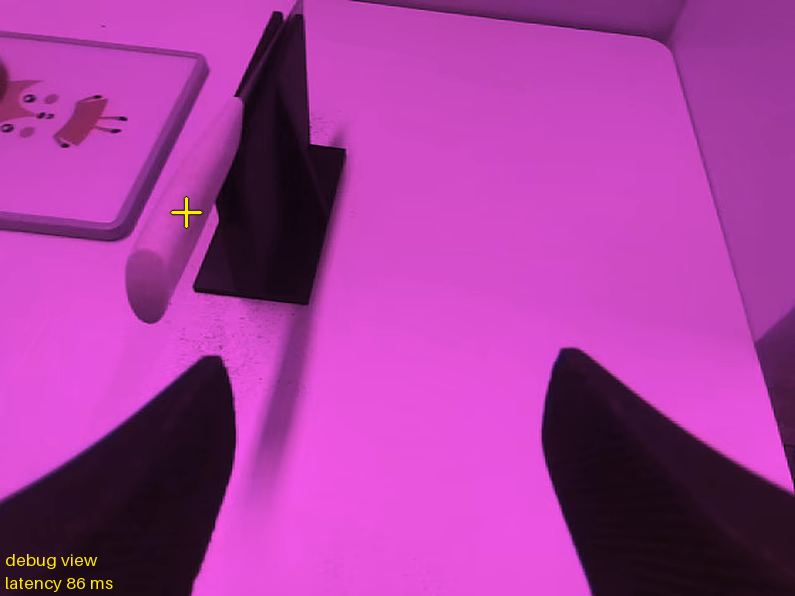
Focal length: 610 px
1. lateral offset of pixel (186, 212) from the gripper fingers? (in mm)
left: 86 millimeters
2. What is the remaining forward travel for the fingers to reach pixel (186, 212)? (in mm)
about 154 millimeters
